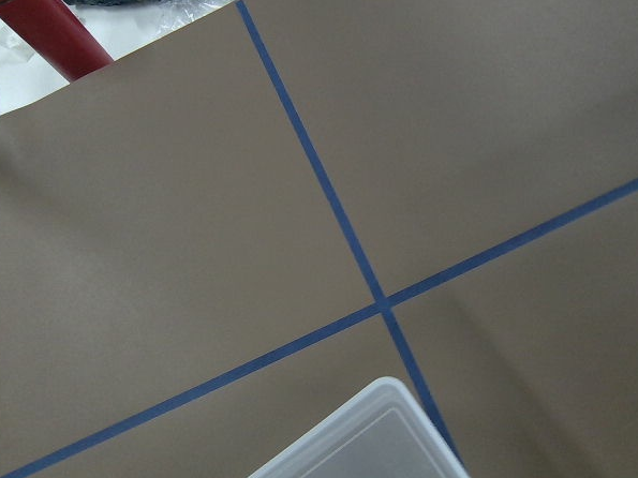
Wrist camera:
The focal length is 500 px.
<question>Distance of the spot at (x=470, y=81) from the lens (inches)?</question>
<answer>19.5in</answer>
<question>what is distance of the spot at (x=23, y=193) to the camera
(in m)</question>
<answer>0.555m</answer>
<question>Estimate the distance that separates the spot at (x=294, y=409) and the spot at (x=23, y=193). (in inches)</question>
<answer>15.2in</answer>
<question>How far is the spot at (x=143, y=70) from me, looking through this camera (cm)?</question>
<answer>57.8cm</answer>
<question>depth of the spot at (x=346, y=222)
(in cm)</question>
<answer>47.2cm</answer>
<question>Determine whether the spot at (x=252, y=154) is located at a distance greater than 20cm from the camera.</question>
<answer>yes</answer>
